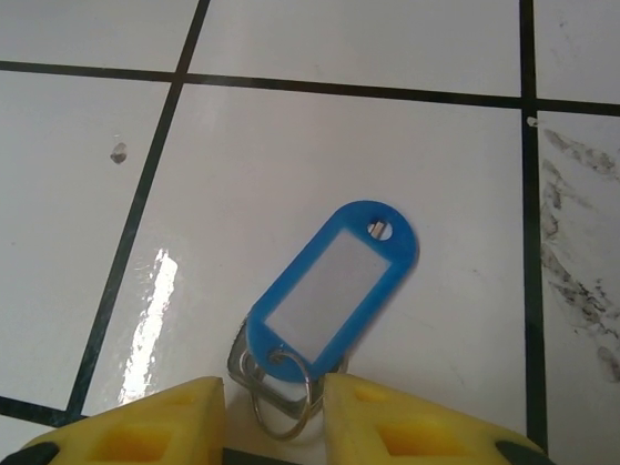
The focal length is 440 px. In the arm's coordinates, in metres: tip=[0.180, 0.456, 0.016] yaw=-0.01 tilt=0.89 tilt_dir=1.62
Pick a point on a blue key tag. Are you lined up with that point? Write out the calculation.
Blue key tag: pixel (317, 307)
Where the gripper would land if lowered straight down: (275, 400)
Gap right in the picture ≈ 0.010 m
Gap up in the picture ≈ 0.020 m
Picture right, in the arm's axes = (cos(yaw), sin(yaw)) = (cos(-0.01), sin(-0.01)) = (1.000, -0.010)
Picture up, in the arm's axes = (-sin(yaw), cos(yaw)) = (0.010, 1.000)
Move = gap right × picture right + gap up × picture up = 0.010 × (1.000, -0.010) + 0.020 × (0.010, 1.000) = (0.010, 0.020) m
New position = tip + move = (0.180, 0.456) + (0.010, 0.020) = (0.190, 0.476) m
Length of the move = √(0.010² + 0.020²) = 0.022 m
Lined up (within 0.02 m)? 0.022 ≥ 0.02, so no
